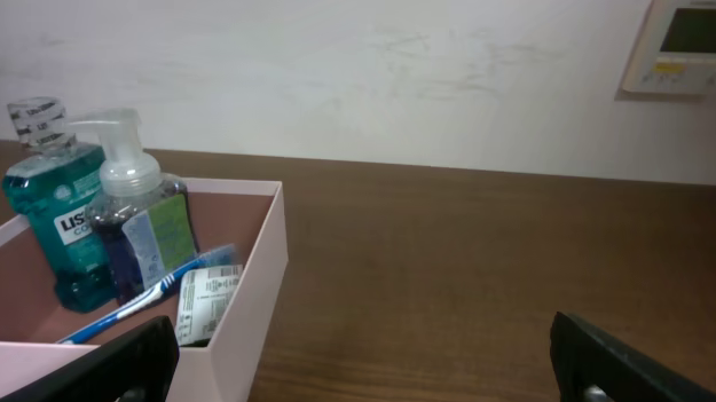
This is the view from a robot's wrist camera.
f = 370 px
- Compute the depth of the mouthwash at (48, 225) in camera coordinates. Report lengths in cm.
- approx. 27.2 cm
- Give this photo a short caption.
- Toiletries in an open box
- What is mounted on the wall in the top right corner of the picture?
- A pale control panel with a dark screen
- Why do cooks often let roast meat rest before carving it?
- Resting helps the meat hold on to its juices when it is cut.
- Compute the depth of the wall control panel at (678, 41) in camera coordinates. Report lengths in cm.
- approx. 51.7 cm
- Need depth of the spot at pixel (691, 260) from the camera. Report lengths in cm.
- approx. 42.2 cm
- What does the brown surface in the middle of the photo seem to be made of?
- It seems to be made of wood, or something with a wood-grain finish.
